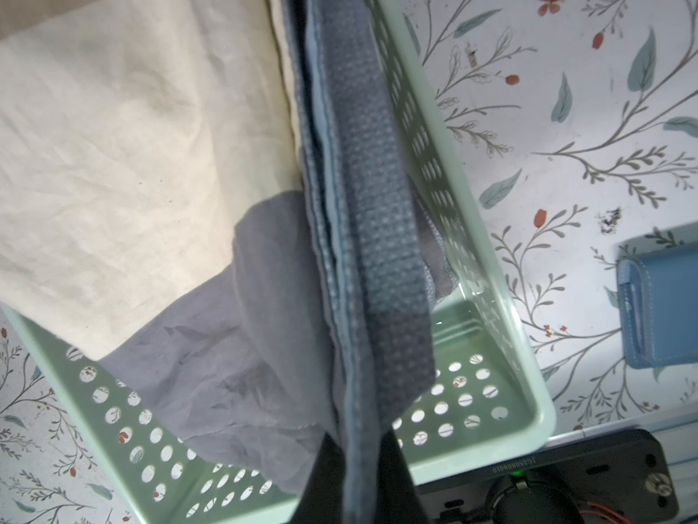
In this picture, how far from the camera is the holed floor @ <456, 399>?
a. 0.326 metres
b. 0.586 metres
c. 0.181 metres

c.

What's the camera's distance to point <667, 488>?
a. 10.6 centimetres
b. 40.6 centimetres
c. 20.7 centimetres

c.

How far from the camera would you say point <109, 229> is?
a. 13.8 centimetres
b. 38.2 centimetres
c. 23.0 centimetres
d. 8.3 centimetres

a.

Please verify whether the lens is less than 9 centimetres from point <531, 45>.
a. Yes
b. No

b.

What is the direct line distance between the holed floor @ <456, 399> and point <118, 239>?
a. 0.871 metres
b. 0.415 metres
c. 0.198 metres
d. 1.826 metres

c.

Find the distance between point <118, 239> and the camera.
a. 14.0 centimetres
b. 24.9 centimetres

a.

